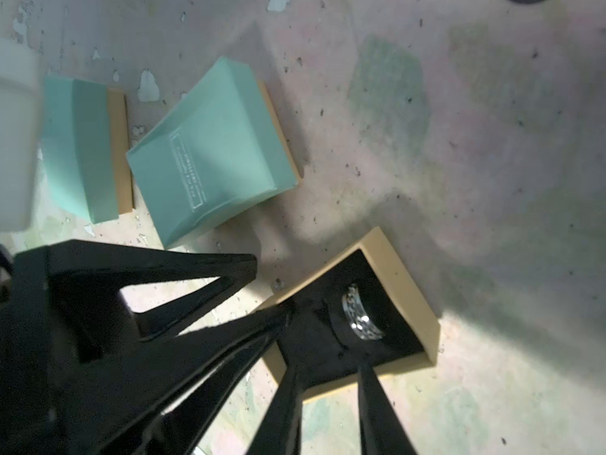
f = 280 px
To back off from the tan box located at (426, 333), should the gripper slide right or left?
Left.
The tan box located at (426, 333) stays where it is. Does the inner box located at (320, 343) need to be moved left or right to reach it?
Right.
